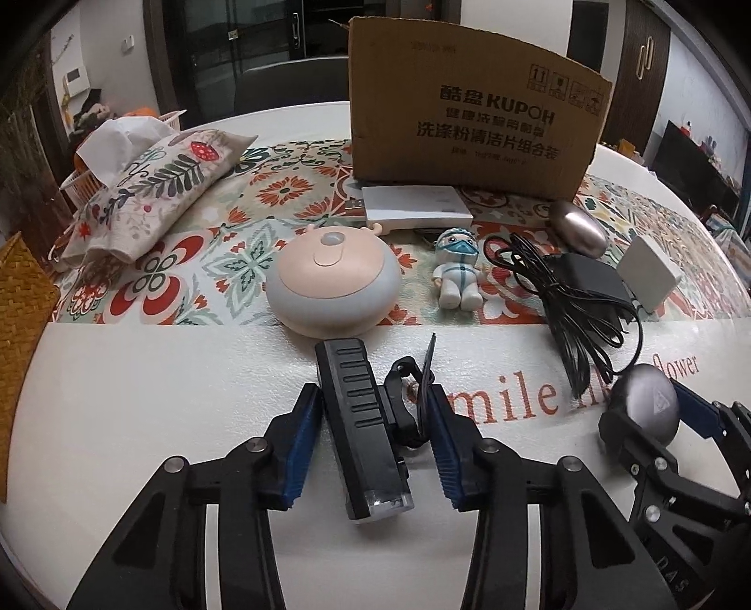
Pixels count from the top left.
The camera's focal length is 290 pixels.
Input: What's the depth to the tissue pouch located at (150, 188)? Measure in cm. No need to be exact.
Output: about 17 cm
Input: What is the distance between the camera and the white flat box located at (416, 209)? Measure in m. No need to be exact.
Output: about 0.19 m
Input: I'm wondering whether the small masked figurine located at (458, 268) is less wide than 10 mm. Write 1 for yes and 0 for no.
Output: 0
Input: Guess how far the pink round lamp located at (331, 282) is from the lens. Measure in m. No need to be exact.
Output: about 0.13 m
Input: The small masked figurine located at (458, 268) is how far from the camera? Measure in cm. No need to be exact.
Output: about 15 cm
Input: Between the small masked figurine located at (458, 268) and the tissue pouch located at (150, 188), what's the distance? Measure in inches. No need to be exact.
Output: about 10 in
